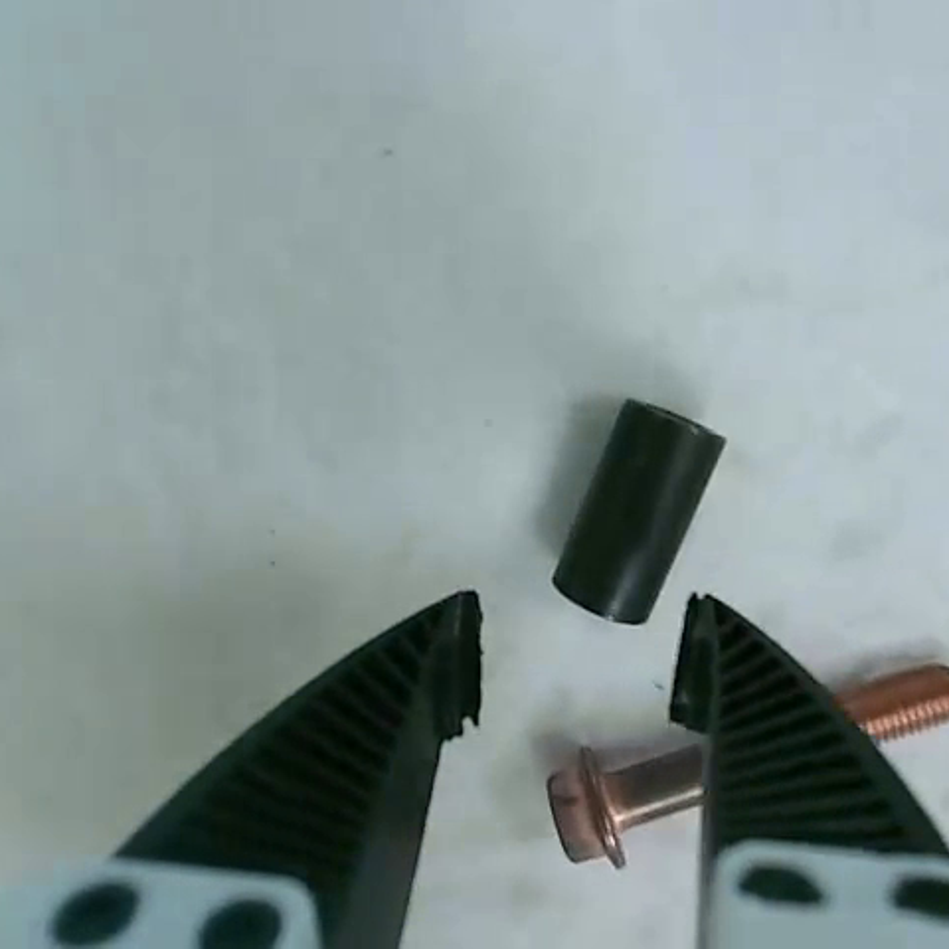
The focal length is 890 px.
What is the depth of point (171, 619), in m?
0.169
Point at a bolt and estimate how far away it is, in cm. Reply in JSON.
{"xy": [631, 787], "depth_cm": 15.6}
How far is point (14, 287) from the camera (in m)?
0.160
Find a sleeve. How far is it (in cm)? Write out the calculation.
Location: (639, 509)
Edges: (593, 611), (677, 415)
Size in pixels = √((677 − 593)² + (611 − 415)²) = 213 px
Physical size ≈ 3.6 cm
Distance from the camera = focal length × physical size / size in pixels = 890 × 3.6 / 213 = 15.0 cm
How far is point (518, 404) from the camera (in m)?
0.160
